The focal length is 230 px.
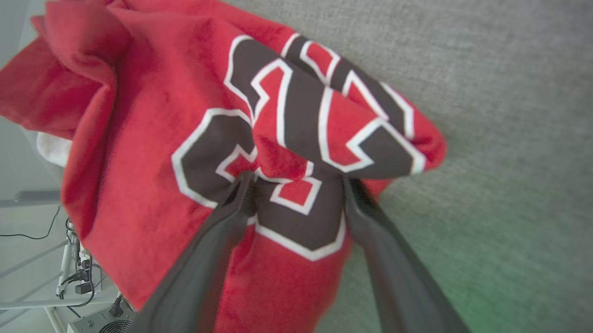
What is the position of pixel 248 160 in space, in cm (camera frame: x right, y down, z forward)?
(-2.1, -0.1, 10.1)

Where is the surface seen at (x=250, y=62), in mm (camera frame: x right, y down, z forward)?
(-17, -39, 87)

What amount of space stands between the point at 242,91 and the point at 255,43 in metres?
0.020

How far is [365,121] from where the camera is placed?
0.069m

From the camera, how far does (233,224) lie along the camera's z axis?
0.253ft

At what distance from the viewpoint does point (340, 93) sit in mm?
75

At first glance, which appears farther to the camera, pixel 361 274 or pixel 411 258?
pixel 361 274

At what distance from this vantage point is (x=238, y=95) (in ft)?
0.322

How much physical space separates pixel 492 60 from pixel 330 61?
50 mm

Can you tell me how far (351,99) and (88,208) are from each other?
14.3 centimetres

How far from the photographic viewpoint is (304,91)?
7.6 centimetres

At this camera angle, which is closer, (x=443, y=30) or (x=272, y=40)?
(x=443, y=30)

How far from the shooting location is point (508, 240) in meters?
0.066

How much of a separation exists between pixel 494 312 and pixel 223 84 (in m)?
0.133

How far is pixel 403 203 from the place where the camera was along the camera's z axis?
3.10 inches

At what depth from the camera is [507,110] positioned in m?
0.066

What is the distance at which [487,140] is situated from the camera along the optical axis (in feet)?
0.224

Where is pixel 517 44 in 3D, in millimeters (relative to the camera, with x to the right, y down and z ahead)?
(67, -35, 64)

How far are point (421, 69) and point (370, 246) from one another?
0.061 metres

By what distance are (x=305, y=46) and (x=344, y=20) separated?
0.018 metres

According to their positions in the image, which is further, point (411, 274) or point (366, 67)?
point (366, 67)
